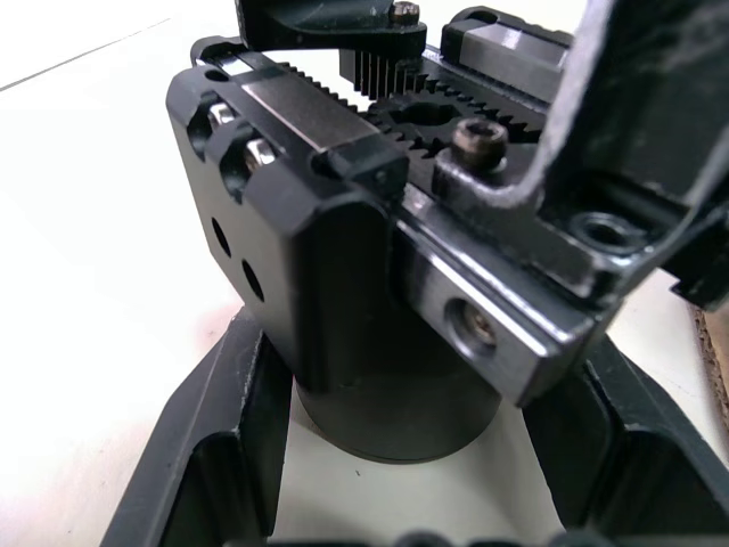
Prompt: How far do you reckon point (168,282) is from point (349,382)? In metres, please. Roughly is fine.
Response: 0.08 metres

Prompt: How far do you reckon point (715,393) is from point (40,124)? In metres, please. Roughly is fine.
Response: 0.23 metres

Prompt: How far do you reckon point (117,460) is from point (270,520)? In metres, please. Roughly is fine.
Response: 0.04 metres

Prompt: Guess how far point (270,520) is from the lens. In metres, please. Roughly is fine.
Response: 0.07 metres

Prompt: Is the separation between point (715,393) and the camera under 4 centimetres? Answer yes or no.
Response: No

